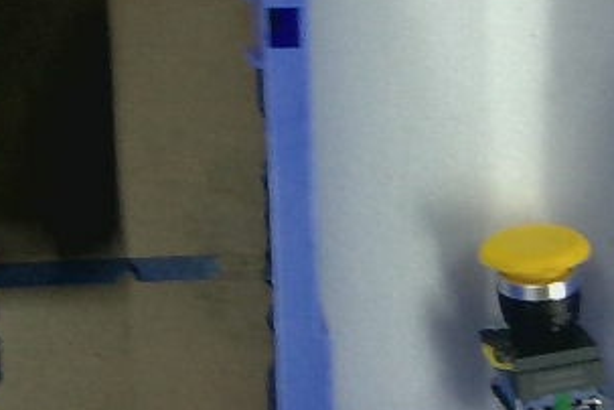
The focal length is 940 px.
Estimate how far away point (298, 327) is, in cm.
24.5
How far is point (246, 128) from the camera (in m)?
0.379
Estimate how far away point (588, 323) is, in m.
0.363
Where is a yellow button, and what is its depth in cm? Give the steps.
Position in the image: (542, 252)
Edges: (481, 254), (590, 254)
Span in pixels = 590 - 481 = 109 px
Real span ≈ 3.8 cm
Distance = focal length * real span / span in pixels = 940 * 3.8 / 109 = 32.8 cm
